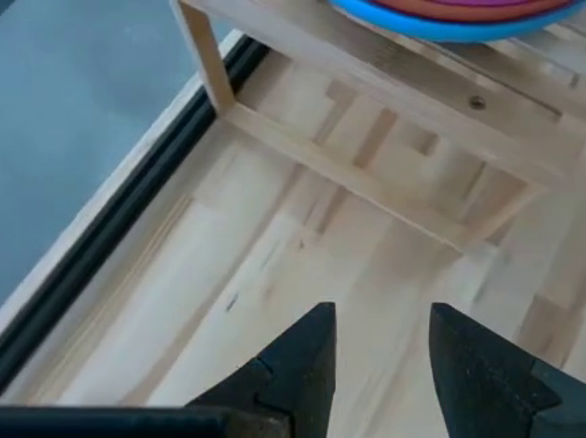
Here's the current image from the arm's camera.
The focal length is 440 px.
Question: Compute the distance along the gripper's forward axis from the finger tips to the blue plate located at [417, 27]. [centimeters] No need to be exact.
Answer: 11 centimetres

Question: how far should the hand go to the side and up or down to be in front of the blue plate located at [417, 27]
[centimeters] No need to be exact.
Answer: 2 centimetres right, 8 centimetres up

